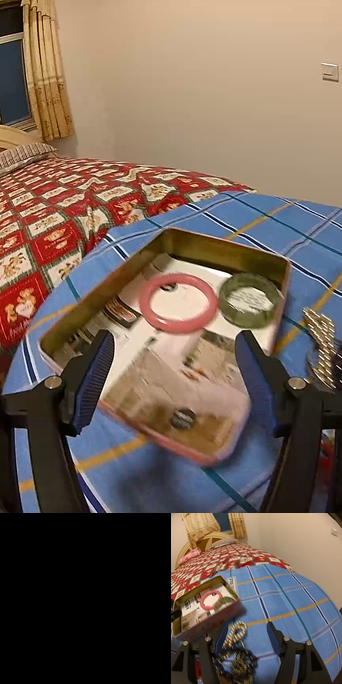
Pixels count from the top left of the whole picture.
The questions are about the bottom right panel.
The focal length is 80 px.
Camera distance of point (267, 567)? About 0.326 m.
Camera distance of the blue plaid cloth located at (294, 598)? About 0.213 m.
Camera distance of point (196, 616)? About 0.185 m.
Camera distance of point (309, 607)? About 0.188 m.
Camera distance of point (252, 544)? About 1.961 m.
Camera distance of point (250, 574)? About 0.308 m.
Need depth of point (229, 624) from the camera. About 0.176 m.
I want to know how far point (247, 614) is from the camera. About 0.194 m.
